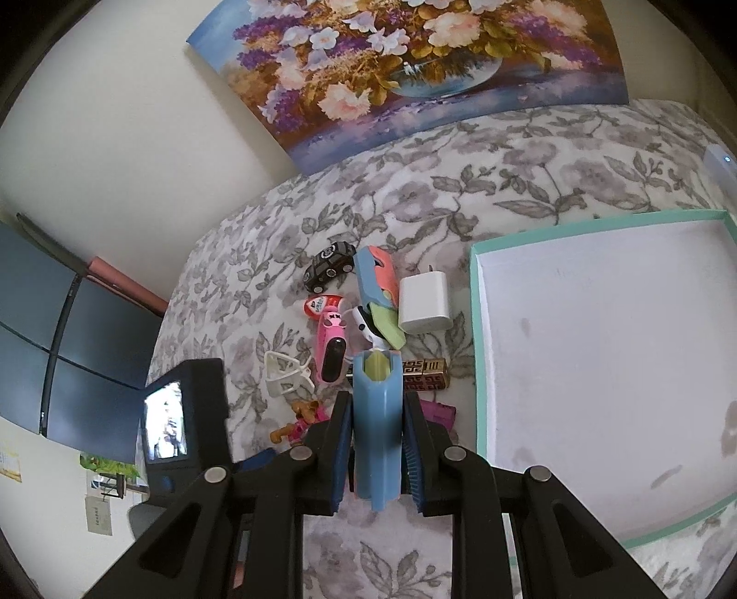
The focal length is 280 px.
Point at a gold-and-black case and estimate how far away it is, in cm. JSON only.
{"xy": [422, 372], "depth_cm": 20.2}
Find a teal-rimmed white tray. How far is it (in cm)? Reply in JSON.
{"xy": [479, 323], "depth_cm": 18.9}
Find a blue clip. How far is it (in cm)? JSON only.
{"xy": [376, 433], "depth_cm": 10.2}
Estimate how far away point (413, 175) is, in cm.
32.1
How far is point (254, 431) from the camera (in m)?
0.293
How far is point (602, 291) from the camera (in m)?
0.164
